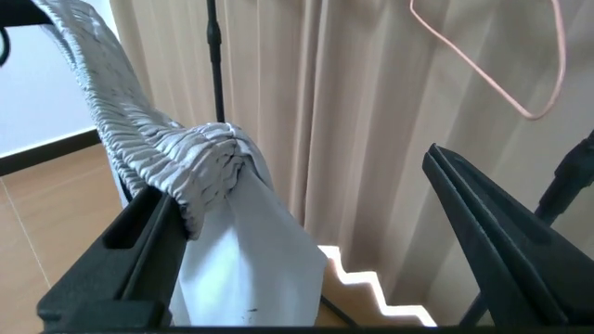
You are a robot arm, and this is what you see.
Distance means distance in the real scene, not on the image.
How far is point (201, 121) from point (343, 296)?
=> 884 mm
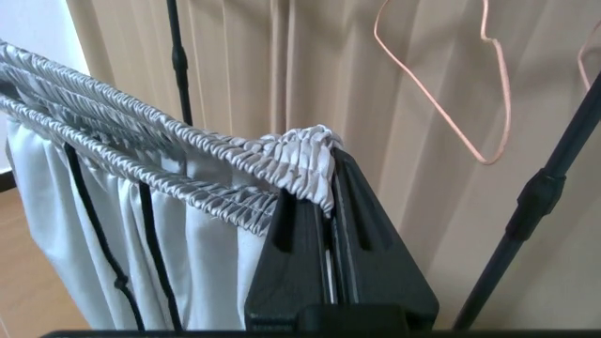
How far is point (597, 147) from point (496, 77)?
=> 202 mm
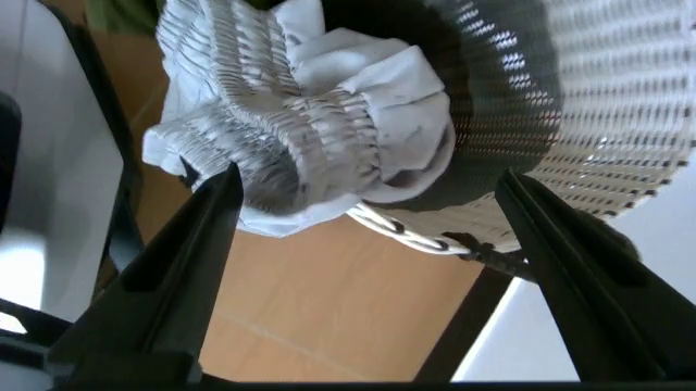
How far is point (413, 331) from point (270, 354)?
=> 367 mm
